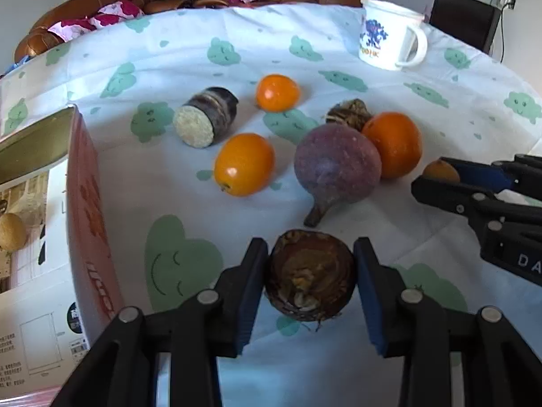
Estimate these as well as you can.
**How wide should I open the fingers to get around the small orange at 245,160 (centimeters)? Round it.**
~3 cm

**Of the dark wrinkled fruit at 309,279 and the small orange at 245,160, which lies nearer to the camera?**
the dark wrinkled fruit

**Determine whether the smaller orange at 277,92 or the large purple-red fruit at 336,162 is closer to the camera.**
the large purple-red fruit

